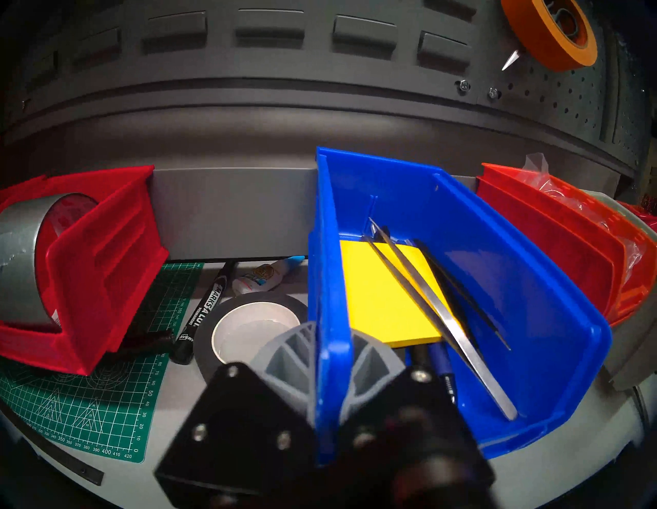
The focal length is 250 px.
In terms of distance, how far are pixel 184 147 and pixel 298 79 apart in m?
0.172

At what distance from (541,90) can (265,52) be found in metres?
0.281

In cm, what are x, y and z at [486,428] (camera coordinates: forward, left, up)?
(10.0, -7.4, -8.1)

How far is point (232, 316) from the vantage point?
0.235 m

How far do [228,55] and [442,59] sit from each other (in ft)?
0.584

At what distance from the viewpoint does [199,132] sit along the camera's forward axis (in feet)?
0.870

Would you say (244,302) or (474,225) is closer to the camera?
(474,225)

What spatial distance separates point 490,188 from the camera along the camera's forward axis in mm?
210

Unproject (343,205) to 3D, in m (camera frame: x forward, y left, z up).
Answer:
(0.213, -0.014, 0.043)

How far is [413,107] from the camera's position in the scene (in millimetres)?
213

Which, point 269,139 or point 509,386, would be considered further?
point 269,139

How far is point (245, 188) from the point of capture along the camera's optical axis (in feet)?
0.636

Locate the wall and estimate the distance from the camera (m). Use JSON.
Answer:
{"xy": [249, 117], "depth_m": 0.264}

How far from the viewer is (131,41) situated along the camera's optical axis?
0.459 ft

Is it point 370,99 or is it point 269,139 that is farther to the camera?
point 269,139

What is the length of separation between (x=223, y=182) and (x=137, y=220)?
0.068m

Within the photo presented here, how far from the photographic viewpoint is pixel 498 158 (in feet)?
0.966

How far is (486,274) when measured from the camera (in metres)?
0.135
